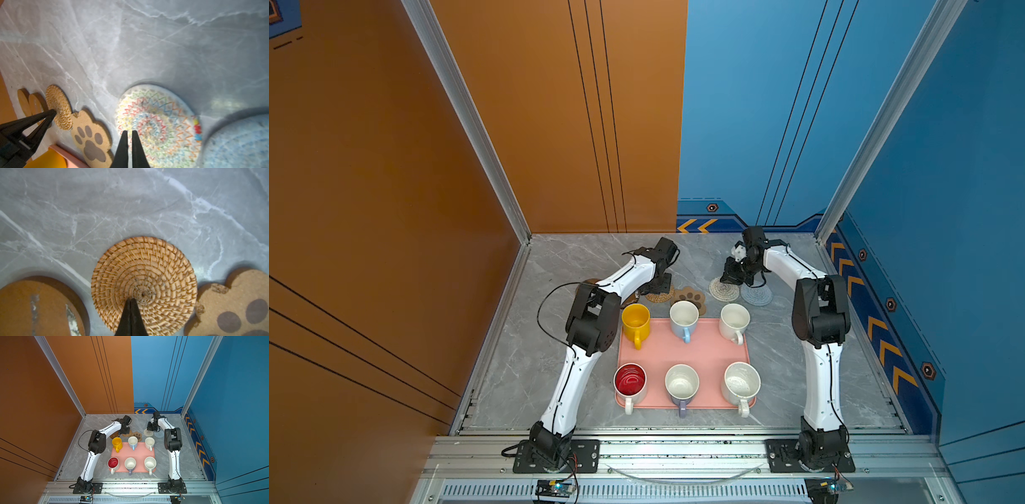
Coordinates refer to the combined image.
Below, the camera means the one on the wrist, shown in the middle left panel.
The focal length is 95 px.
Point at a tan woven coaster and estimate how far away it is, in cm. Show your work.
Pixel: (153, 269)
Endpoints: (91, 286), (197, 286)
Size in pixels = 197 - 91 = 106 px
Physical size ≈ 10.6 cm
Depth = focal length * physical size / size in pixels = 95 * 10.6 / 106 = 9.5 cm
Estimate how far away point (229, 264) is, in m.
0.09
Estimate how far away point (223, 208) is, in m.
0.09
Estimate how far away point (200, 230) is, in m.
0.09
